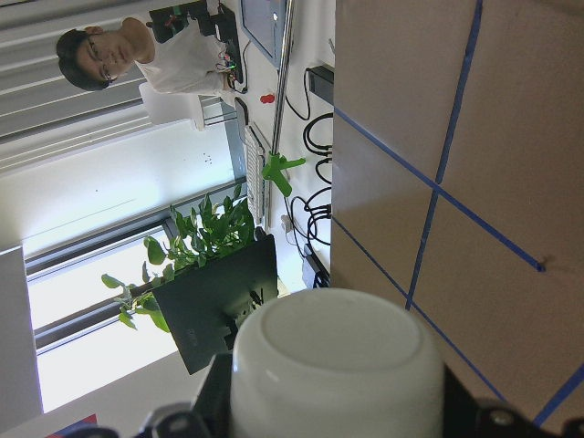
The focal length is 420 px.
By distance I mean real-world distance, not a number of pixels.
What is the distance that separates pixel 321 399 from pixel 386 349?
0.02m

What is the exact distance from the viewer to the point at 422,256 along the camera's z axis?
627mm

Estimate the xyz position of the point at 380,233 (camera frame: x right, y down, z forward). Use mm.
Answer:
(144, 24, 710)

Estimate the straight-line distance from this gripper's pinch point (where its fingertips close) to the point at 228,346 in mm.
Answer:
1067

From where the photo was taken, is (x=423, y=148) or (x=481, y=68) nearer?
(x=481, y=68)

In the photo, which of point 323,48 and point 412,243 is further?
point 323,48

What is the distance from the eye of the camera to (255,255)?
106.6cm

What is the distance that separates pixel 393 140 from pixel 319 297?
48.4 centimetres

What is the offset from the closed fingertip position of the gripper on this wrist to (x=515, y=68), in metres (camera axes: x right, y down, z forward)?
(0.188, -0.193, 0.222)

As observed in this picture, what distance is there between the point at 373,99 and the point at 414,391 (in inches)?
20.99

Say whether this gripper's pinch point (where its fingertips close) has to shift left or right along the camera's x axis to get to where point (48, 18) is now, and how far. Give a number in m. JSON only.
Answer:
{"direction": "left", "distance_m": 0.246}

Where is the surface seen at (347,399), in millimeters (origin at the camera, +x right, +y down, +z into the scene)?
(12, 41, 96)

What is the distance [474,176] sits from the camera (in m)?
0.48

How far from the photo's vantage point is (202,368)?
50.12 inches

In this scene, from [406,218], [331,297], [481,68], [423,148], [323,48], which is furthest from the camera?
[323,48]

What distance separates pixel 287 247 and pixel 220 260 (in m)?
0.45

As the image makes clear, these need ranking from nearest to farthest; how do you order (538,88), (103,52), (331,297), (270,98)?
1. (331,297)
2. (538,88)
3. (270,98)
4. (103,52)

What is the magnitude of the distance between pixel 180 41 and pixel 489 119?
4.093ft

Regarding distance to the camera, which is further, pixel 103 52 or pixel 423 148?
pixel 103 52

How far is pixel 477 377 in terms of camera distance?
0.62 meters

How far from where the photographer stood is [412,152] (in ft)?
1.82

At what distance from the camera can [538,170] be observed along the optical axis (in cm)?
40.0

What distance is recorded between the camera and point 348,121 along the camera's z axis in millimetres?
666

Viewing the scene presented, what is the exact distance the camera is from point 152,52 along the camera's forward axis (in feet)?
4.68

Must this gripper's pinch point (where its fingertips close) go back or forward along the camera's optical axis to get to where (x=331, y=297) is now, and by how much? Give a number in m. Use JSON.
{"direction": "back", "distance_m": 0.027}

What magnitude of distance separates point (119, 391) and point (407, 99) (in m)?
2.56

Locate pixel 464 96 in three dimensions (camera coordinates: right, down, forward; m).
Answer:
(0.179, -0.129, 0.446)
